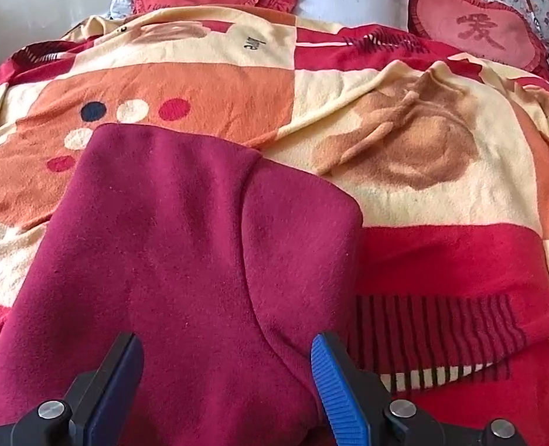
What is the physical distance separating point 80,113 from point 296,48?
29.6cm

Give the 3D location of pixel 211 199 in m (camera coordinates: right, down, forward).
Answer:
(-0.037, -0.014, 0.210)

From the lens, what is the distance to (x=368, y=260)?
247 mm

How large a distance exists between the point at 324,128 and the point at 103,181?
19.5 cm

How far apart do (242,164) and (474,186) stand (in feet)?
0.67

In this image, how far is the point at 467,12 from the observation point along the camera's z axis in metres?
0.70

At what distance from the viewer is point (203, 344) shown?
155 millimetres

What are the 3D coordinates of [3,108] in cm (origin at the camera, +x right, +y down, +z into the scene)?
(-36.7, -16.8, 37.7)

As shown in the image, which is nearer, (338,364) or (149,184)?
(338,364)

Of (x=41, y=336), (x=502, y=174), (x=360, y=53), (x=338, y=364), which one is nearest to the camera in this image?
(x=338, y=364)

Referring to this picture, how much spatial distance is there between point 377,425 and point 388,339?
152 mm

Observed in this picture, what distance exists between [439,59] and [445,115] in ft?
0.55

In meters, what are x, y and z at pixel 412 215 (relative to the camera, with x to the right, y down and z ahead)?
(0.108, -0.007, 0.270)

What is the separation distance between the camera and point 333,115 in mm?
319

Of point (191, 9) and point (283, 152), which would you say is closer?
point (283, 152)

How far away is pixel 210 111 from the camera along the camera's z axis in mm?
337

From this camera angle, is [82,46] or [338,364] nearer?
[338,364]

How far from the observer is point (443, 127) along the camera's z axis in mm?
303

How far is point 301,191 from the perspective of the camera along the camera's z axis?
8.57 inches

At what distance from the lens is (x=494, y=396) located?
17.8 centimetres

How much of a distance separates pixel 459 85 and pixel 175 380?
1.356 feet

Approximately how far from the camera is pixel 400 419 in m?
0.07

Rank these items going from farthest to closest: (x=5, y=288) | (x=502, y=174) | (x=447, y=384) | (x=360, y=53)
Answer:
(x=360, y=53), (x=502, y=174), (x=5, y=288), (x=447, y=384)
